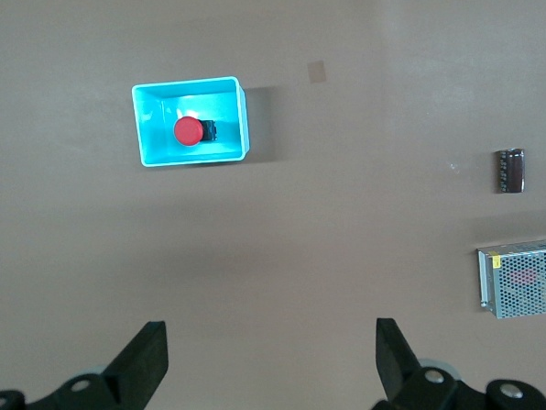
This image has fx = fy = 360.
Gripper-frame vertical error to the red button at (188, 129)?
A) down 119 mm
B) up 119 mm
B
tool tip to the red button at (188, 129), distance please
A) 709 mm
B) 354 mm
B
